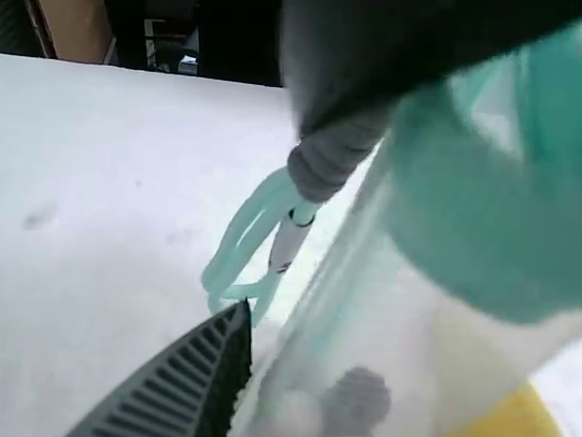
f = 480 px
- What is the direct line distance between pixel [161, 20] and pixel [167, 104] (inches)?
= 46.7
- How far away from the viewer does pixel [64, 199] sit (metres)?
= 0.326
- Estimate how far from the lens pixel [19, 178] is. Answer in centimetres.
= 33.4
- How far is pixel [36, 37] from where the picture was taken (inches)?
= 35.8
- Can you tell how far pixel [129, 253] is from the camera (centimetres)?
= 30.3
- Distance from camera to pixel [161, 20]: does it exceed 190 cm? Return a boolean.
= False
